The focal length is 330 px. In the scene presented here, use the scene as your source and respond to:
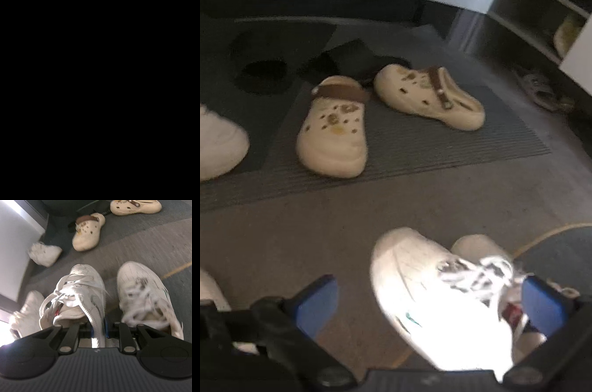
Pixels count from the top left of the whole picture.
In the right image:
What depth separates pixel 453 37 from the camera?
3.375ft

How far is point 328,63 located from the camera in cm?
67.6

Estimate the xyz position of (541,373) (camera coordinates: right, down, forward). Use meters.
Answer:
(0.030, 0.039, 0.057)

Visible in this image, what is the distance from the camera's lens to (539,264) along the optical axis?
50.9 cm

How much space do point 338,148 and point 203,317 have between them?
393 mm

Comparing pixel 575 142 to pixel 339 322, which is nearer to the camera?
pixel 339 322

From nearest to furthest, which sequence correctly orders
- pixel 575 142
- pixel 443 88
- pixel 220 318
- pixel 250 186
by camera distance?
pixel 220 318 → pixel 250 186 → pixel 443 88 → pixel 575 142

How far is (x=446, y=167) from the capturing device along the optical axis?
600mm

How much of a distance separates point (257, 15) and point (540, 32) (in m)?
0.96

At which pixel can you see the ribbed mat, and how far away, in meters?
(479,149), 0.672 meters

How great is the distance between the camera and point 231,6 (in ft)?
2.45

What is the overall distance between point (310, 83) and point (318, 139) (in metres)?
0.25

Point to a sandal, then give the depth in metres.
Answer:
(540, 88), 0.984 metres

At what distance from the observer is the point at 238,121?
52.1 centimetres

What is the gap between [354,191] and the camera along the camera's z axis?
497 mm

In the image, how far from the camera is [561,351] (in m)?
0.06

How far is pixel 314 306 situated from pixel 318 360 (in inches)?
1.56

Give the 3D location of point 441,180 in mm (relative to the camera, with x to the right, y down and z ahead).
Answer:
(80, -28, 571)

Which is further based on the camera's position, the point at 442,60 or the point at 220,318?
the point at 442,60
